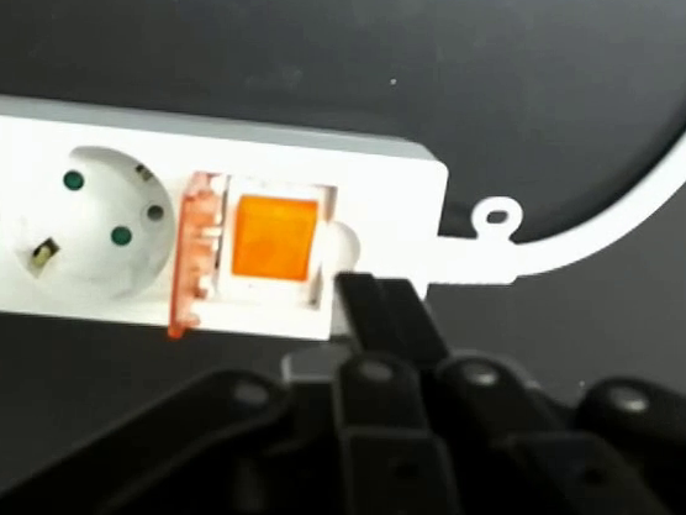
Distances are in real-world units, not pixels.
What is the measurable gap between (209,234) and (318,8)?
0.236ft

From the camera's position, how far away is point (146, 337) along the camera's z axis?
0.264 metres

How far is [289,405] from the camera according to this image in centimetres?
12.4

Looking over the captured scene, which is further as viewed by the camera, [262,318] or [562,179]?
[562,179]

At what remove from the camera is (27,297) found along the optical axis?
215 mm

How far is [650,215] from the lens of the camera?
284 millimetres

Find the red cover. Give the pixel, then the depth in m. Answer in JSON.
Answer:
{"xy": [195, 248], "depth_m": 0.214}

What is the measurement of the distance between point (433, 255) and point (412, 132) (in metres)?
0.036

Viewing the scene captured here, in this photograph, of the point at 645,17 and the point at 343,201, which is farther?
the point at 645,17

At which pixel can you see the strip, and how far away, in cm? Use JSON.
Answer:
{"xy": [9, 209], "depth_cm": 20.9}

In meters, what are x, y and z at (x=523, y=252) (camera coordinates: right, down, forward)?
(0.050, -0.002, 0.265)

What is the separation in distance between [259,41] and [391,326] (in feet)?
0.406

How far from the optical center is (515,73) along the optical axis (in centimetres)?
26.3

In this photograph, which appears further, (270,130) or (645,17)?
(645,17)

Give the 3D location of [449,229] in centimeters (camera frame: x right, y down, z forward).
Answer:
(3.0, -0.8, 27.1)

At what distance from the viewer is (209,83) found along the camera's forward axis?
0.247 metres

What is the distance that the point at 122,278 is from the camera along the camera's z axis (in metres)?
0.232

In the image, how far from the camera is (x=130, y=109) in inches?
9.49

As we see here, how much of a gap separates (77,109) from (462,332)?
134mm
